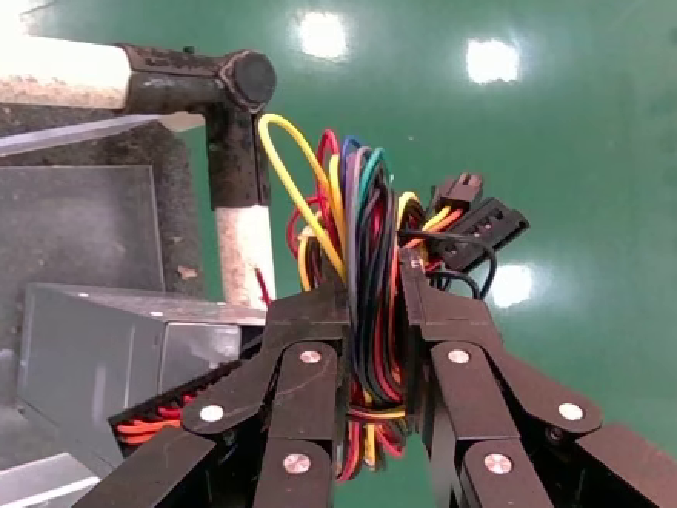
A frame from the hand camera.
(1) Relative to the camera, is point 231,199 nearer than point 380,265? Yes or no?
Solution: No.
(2) what depth is point 43,488 at
Roughly is fine.
Solution: 32 cm.
(3) Please report the distance between the lens and point 548,450. Roughly is fine.
Solution: 10 cm.
(4) Point 485,393: less than 4.5 cm from camera? Yes or no?
Solution: No.
